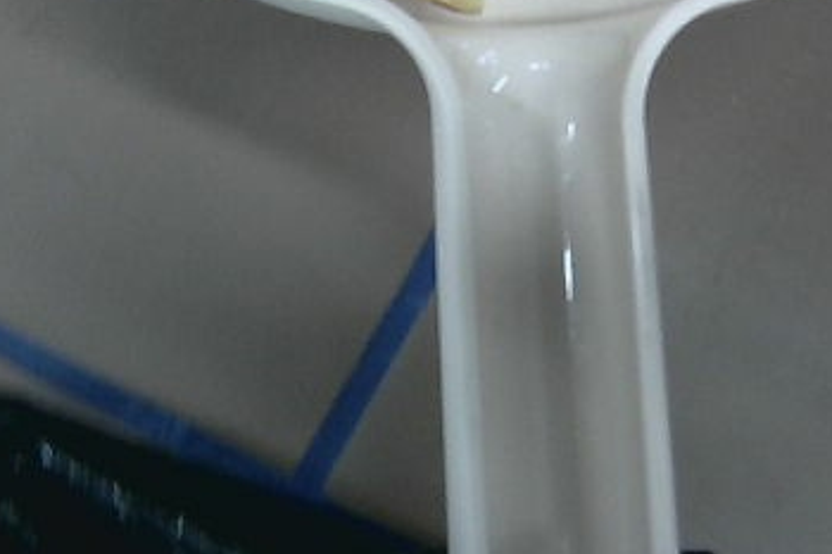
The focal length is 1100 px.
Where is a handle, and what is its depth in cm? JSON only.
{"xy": [557, 450], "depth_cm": 15.3}
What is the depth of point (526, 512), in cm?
14.9
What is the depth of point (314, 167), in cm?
35.3
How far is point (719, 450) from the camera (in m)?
0.338
